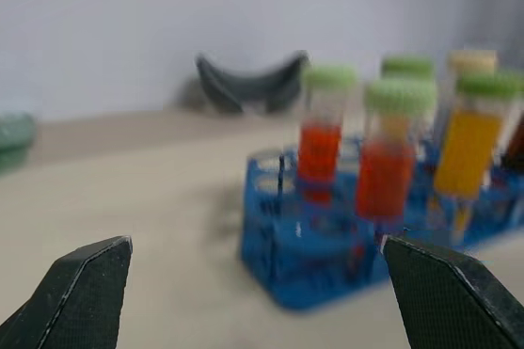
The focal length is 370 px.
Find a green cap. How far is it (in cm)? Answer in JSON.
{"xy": [389, 95], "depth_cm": 19.9}
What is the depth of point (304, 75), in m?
0.244
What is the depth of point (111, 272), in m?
0.087
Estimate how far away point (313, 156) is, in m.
0.264
